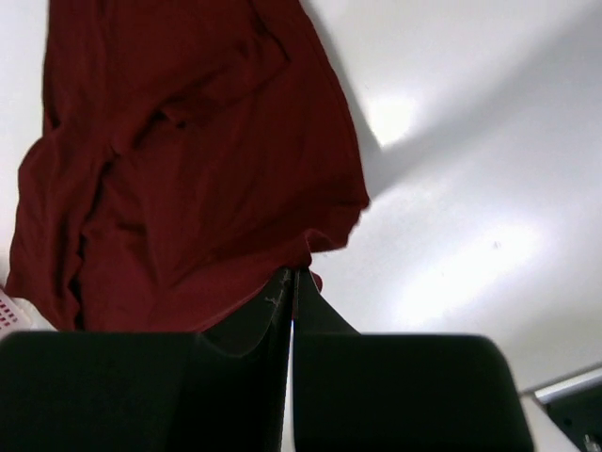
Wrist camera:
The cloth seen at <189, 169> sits 34.2 cm from the camera.
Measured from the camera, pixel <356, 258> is 32.5 cm away.
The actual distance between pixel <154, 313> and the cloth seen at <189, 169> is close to 16.7 cm.
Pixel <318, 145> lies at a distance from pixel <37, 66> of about 33.9 cm.
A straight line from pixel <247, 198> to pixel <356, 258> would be 10.9 cm long.
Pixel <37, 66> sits 39.7 cm from the camera.
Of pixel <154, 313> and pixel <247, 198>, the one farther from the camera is pixel <154, 313>.
